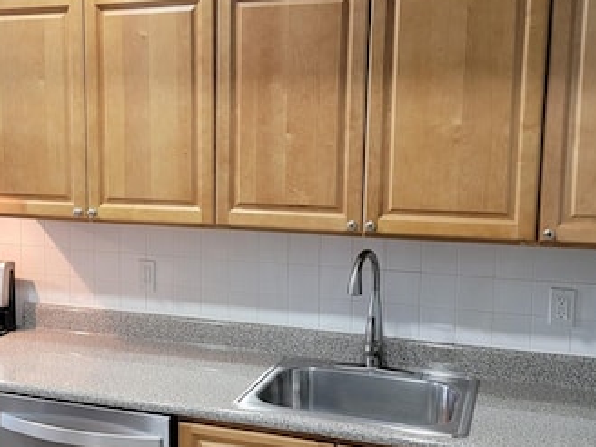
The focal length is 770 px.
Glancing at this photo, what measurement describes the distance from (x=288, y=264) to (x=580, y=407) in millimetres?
971

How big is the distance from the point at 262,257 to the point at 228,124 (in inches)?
22.0

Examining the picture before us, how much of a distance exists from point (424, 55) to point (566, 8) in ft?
1.17

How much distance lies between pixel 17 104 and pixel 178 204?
0.65m

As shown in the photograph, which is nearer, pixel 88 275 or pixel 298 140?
pixel 298 140

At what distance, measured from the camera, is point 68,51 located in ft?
7.82

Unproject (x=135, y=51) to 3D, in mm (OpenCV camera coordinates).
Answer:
(-505, -534, 2342)

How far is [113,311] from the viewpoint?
2812 mm

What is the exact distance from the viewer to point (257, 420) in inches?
82.1

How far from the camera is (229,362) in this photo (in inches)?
101

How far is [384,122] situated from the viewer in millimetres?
2208

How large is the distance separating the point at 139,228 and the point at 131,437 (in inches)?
34.2

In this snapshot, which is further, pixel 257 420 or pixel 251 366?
pixel 251 366

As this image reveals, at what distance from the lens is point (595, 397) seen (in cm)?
238

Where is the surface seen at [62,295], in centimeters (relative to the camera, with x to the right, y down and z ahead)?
(-90, 28, 287)

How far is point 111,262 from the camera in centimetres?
281

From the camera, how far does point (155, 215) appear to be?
241 centimetres

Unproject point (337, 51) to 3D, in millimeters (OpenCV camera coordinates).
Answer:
(106, -487, 2218)

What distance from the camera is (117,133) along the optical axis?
2394 mm

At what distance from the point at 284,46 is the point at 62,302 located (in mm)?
1345
